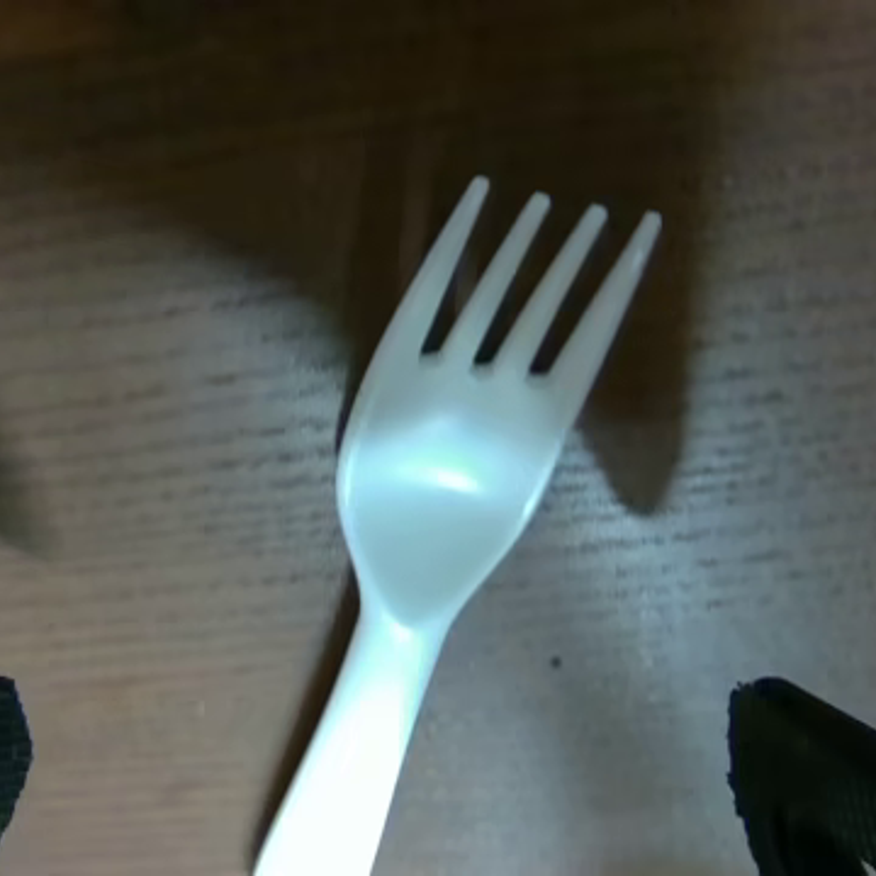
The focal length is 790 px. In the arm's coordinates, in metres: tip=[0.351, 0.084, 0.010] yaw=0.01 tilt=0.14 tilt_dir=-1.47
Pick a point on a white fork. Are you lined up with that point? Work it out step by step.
White fork: pixel (461, 424)
Spot straight below the gripper: (358, 596)
Gap right in the picture: about 0.012 m
Gap up in the picture: about 0.030 m
Picture right, in the arm's axes = (cos(yaw), sin(yaw)) = (cos(0.01), sin(0.01)) = (1.000, 0.010)
Picture up, in the arm's axes = (-sin(yaw), cos(yaw)) = (-0.010, 1.000)
Move = gap right * picture right + gap up * picture up = 0.012 * (1.000, 0.010) + 0.030 * (-0.010, 1.000) = (0.012, 0.030) m
Goal = tip + move = (0.351, 0.084) + (0.012, 0.030) = (0.363, 0.114) m
Length of the move = sqrt(0.012^2 + 0.030^2) = 0.032 m
Lined up (within 0.02 m)? 0.032 >= 0.02, so no
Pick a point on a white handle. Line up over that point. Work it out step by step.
White handle: pixel (324, 835)
Spot straight below the gripper: (358, 596)
Gap right in the picture: about -0.006 m
Gap up in the picture: about -0.063 m
Picture right, in the arm's axes = (cos(yaw), sin(yaw)) = (cos(0.01), sin(0.01)) = (1.000, 0.010)
Picture up, in the arm's axes = (-sin(yaw), cos(yaw)) = (-0.010, 1.000)
Move = gap right * picture right + gap up * picture up = -0.006 * (1.000, 0.010) + (-0.063) * (-0.010, 1.000) = (-0.005, -0.063) m
Goal = tip + move = (0.351, 0.084) + (-0.005, -0.063) = (0.346, 0.021) m
Length of the move = sqrt((-0.005)^2 + (-0.063)^2) = 0.063 m
Lined up before moving (within 0.02 m)? 0.063 >= 0.02, so no
